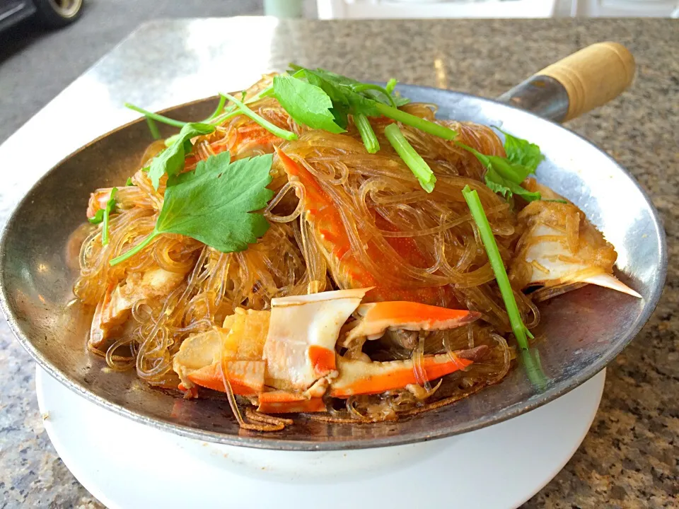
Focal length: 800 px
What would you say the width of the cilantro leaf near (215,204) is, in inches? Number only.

1.3

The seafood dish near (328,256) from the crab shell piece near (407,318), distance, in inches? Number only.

1.4

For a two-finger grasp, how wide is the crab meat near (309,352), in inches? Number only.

1.4

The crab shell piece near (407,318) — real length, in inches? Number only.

1.7

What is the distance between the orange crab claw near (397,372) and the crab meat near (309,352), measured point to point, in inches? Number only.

1.1

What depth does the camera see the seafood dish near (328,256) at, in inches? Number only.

10.6

